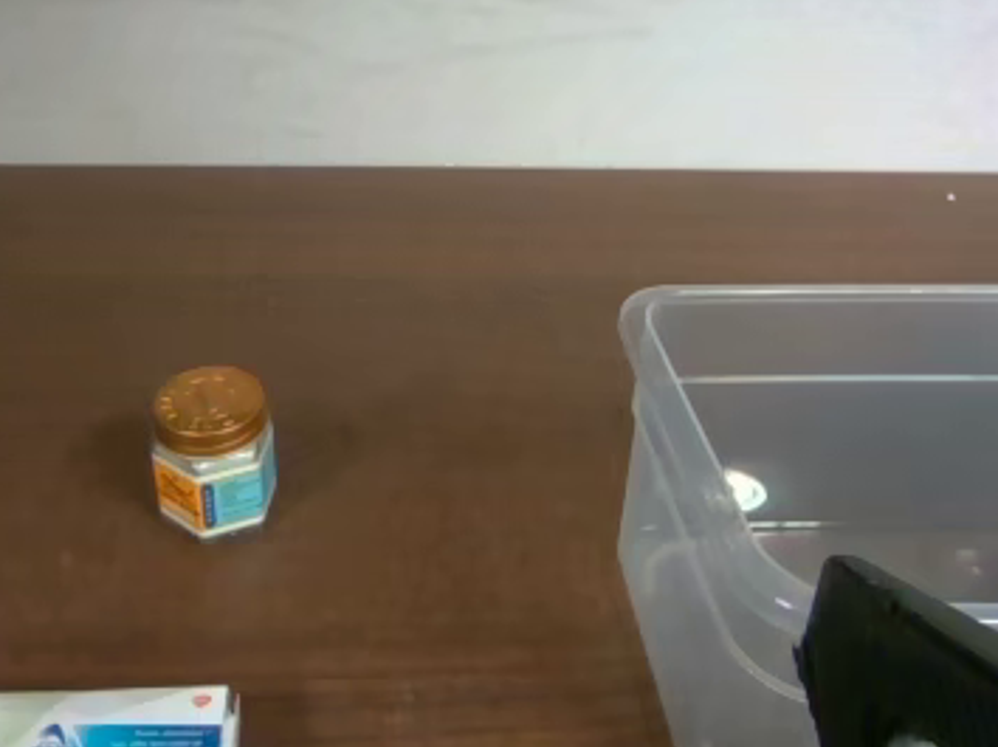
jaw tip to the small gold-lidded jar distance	9.1 inches
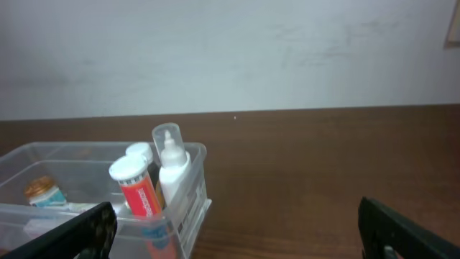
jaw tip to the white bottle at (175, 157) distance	7.1 inches
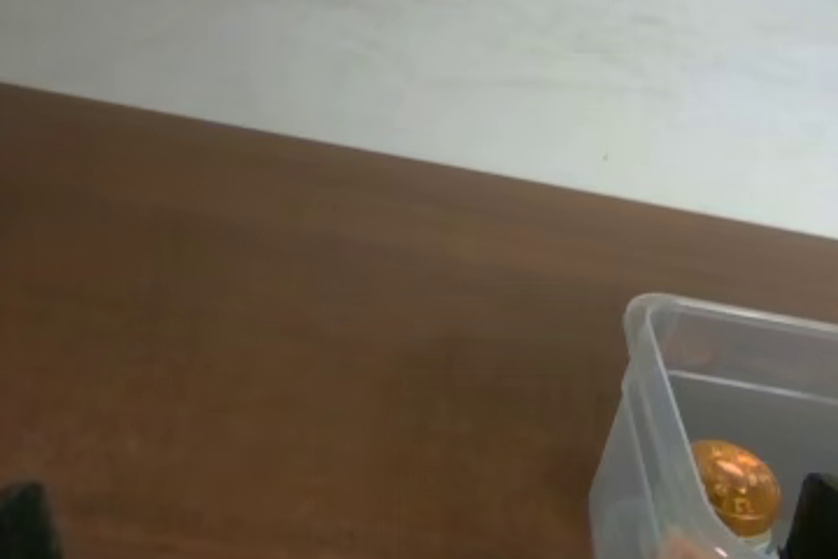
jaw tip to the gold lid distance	9.1 inches
